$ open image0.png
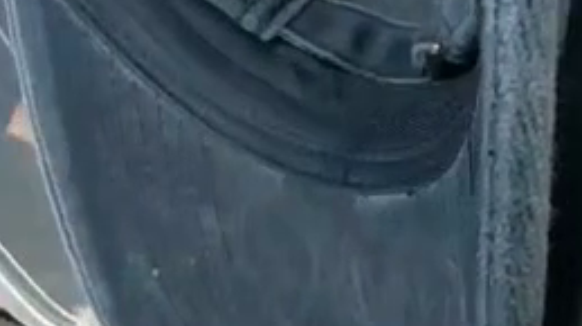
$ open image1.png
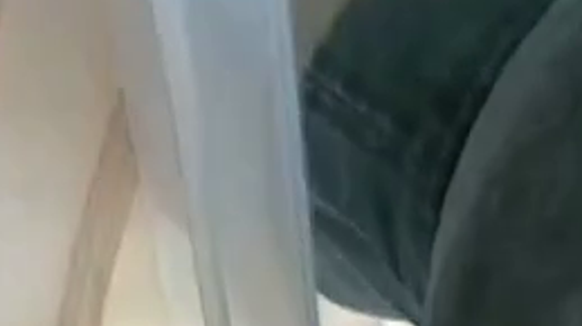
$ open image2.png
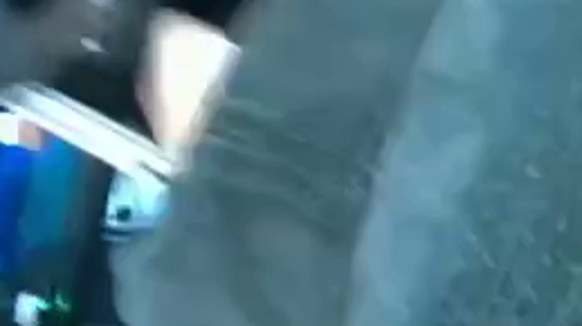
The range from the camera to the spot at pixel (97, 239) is sixty-seven centimetres.
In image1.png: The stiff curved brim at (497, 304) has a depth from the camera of eight centimetres.
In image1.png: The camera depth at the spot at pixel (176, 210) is twenty-three centimetres.
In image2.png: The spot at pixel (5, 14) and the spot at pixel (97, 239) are forty-nine centimetres apart.
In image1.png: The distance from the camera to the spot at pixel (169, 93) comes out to twenty-three centimetres.
